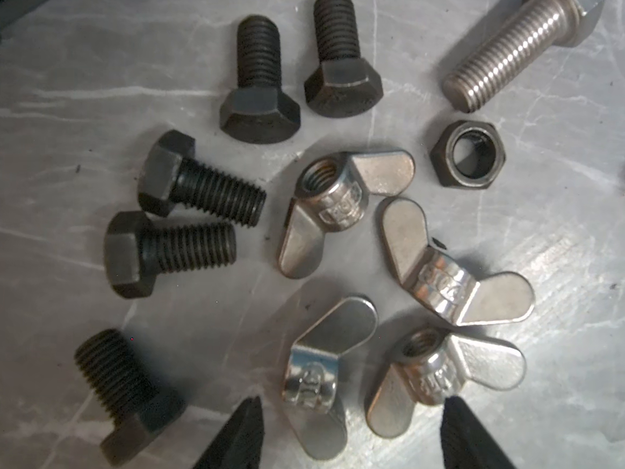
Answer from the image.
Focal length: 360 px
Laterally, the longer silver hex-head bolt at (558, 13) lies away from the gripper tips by 7 centimeters to the right.
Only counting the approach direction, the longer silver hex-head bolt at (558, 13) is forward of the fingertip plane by 6 centimeters.
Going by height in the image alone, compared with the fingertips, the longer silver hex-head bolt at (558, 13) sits higher.
